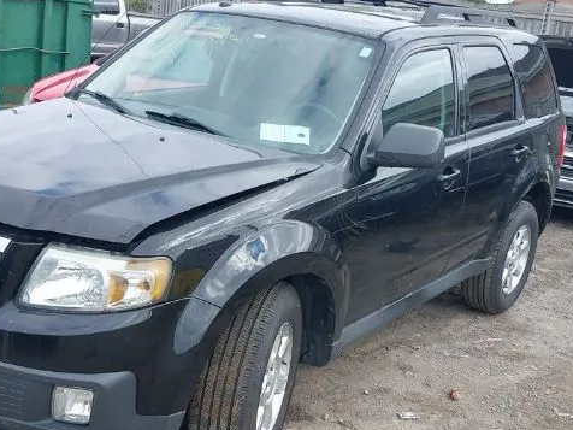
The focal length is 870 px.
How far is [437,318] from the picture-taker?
593 centimetres

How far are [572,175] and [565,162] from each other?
166mm

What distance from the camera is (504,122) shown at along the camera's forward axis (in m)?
5.44

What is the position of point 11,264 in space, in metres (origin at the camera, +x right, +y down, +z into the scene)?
(-0.92, 0.17, 2.89)

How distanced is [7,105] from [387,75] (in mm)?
6086

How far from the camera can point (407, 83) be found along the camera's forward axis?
4.37 metres

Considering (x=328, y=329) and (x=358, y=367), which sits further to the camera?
(x=358, y=367)

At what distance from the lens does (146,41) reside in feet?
15.7

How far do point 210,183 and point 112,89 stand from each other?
139cm

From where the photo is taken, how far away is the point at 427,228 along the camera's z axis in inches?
179

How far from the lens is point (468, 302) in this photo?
6004mm

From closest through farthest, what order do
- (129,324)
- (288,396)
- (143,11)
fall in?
(129,324), (288,396), (143,11)

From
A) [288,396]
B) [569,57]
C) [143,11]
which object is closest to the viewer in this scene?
[288,396]

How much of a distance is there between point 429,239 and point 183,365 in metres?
2.00

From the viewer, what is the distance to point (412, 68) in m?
4.41

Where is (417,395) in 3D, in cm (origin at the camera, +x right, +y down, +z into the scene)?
(71, 98, 468)

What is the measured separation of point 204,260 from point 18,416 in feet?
2.67

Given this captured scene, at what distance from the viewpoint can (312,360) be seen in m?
3.90

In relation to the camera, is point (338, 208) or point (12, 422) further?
point (338, 208)

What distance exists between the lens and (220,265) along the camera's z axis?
3.09 m

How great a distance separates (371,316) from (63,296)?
184 cm

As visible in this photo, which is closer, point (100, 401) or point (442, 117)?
point (100, 401)

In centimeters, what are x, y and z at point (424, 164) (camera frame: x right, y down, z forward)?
(60, -22, 381)
